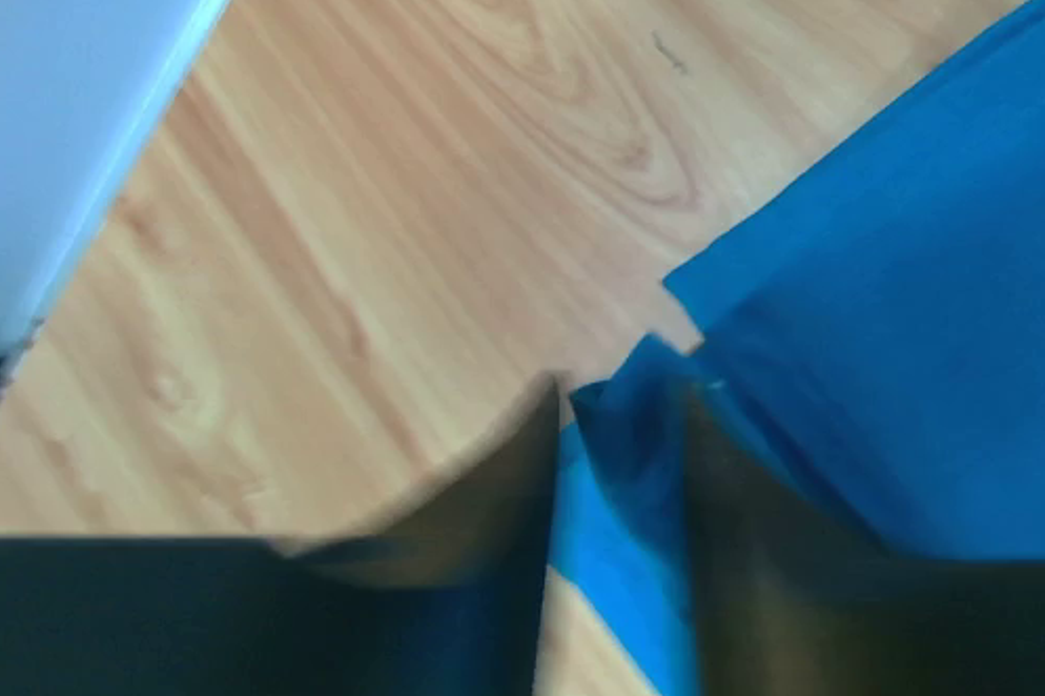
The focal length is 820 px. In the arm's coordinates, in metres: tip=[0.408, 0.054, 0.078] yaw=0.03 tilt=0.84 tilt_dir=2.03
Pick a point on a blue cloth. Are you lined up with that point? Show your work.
Blue cloth: at (997, 333)
Going straight down, the gripper lands at: (726, 342)
Offset right in the image ≈ 0.061 m
Offset up in the image ≈ 0.007 m
Image right, in the arm's axes = (cos(yaw), sin(yaw)) = (cos(0.03), sin(0.03)) = (1.000, 0.030)
Image up, in the arm's axes = (-sin(yaw), cos(yaw)) = (-0.030, 1.000)
Move = offset right × image right + offset up × image up = 0.061 × (1.000, 0.030) + 0.007 × (-0.030, 1.000) = (0.061, 0.009) m
Goal = tip + move = (0.408, 0.054) + (0.061, 0.009) = (0.469, 0.063) m
Length of the move = √(0.061² + 0.009²) = 0.062 m
Lined up (within 0.02 m)? 0.062 ≥ 0.02, so no
